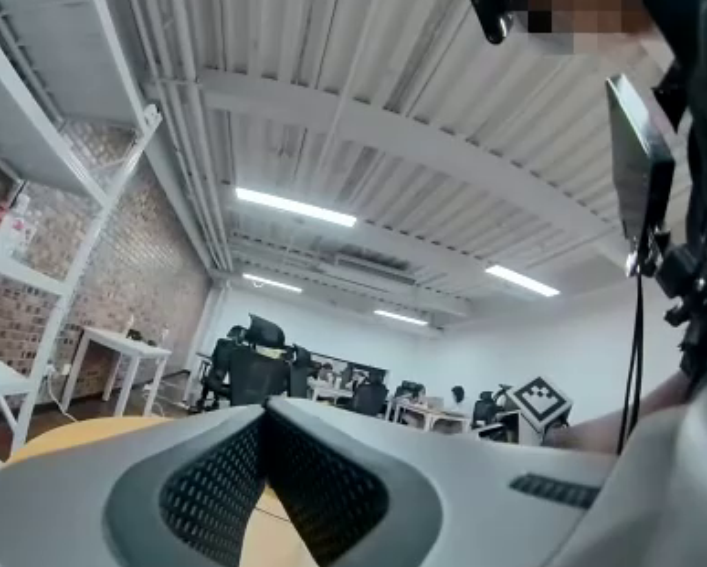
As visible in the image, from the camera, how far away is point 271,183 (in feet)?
9.789

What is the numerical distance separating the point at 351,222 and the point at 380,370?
3241mm

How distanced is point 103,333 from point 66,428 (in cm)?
192.7

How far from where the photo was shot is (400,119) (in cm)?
199.9

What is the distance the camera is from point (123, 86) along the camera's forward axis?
66.1 centimetres

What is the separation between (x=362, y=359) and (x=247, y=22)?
186.43 inches

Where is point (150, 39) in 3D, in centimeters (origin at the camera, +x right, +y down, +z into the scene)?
(-110.3, -152.1, 100.7)

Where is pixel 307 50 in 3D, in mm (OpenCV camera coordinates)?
(-208, -1607, 1549)

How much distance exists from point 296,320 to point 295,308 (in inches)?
8.76

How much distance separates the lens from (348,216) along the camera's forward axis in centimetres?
242.0

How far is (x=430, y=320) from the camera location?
5.369m

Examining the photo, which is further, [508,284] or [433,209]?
[508,284]

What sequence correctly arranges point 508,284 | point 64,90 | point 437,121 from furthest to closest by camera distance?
1. point 508,284
2. point 437,121
3. point 64,90

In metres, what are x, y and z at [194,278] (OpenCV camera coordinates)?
(-2.645, -0.061, 4.108)

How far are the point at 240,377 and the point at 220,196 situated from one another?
270.7 centimetres

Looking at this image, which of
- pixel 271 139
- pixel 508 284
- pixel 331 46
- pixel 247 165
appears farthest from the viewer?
pixel 508 284

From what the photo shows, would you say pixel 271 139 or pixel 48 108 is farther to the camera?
pixel 271 139

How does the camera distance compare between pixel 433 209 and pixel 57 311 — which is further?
pixel 433 209

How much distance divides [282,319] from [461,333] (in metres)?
3.332

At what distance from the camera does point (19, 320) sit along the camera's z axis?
810mm

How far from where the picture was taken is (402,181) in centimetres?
280.6

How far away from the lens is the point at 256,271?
4509mm

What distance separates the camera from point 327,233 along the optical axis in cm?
347.4
